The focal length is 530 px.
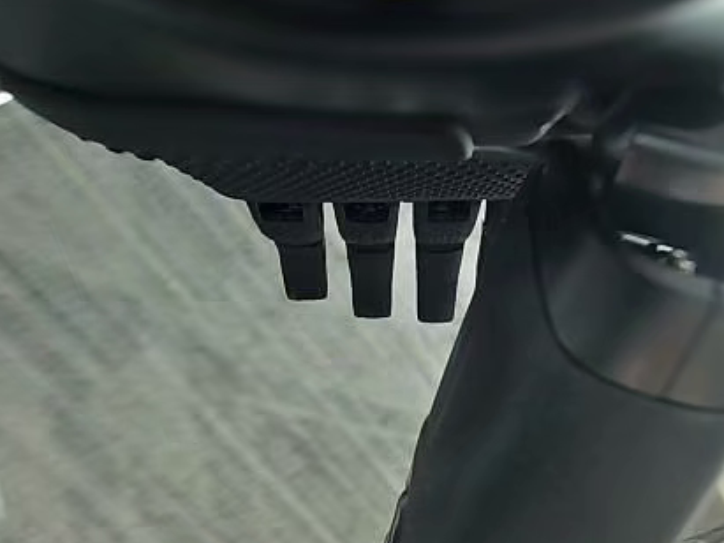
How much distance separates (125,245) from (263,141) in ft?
2.204

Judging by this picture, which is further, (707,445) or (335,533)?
(335,533)

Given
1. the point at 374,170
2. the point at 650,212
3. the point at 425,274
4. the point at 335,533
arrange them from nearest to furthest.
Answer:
the point at 650,212
the point at 374,170
the point at 425,274
the point at 335,533

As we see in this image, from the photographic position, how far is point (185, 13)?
4.9 centimetres

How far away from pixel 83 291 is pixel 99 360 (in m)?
0.080

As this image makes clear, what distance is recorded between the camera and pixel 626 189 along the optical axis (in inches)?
2.28

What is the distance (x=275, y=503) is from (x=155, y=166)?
0.468m

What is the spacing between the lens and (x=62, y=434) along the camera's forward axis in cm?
57.9

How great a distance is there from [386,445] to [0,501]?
50.0 cm

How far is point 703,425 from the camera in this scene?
0.060 meters

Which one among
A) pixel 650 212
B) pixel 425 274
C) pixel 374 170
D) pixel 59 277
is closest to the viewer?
pixel 650 212

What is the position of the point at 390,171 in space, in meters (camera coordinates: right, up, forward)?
(0.005, 0.016, 0.087)

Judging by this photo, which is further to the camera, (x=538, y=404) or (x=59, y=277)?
(x=59, y=277)

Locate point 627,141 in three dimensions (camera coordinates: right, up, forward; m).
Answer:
(0.029, 0.014, 0.056)

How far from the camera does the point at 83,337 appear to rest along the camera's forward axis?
0.619 meters

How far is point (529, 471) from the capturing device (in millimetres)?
71

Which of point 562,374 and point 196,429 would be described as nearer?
point 562,374

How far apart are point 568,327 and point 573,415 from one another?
12 millimetres

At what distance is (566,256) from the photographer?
6.1cm

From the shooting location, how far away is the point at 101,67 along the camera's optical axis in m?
0.056

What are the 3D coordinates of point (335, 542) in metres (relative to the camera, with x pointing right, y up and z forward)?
(-0.037, -0.383, 0.744)

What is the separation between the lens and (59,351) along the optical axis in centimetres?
60.0

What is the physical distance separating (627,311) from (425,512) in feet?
0.158
